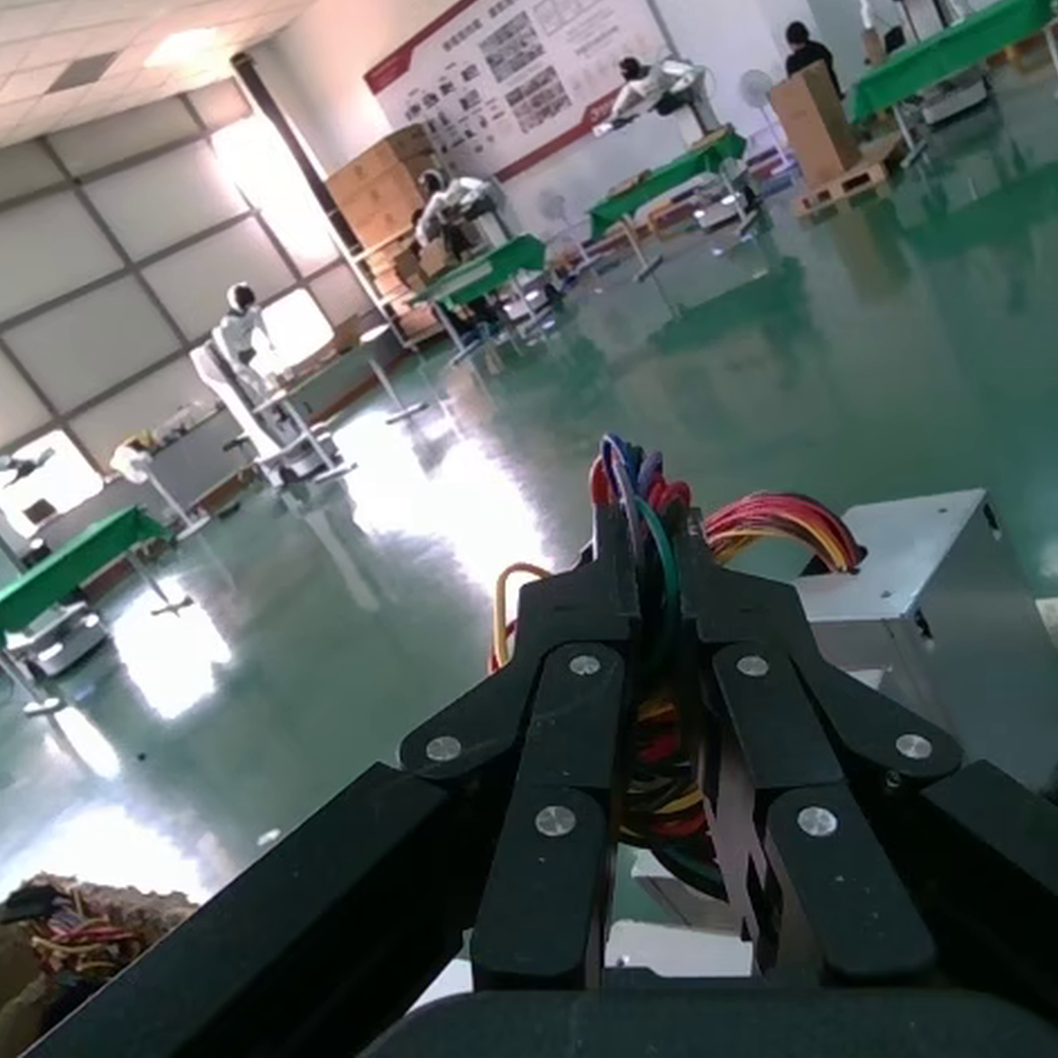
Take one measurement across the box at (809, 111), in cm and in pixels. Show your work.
Actual size ~ 73.0 cm
Opposite edges: (794, 76), (839, 177)
Size in the image = sqrt((839 - 794)**2 + (177 - 76)**2) = 111 px
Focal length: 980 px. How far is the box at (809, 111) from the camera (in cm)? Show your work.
Depth = focal length * actual size / size in the image = 980 * 73.0 / 111 = 644.5 cm
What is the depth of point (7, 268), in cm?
790.2
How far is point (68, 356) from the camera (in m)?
8.150
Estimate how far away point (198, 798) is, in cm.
342.0
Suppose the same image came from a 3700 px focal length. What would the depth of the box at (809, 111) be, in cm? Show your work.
Depth = focal length * actual size / size in the image = 3700 * 73.0 / 111 = 2433.3 cm
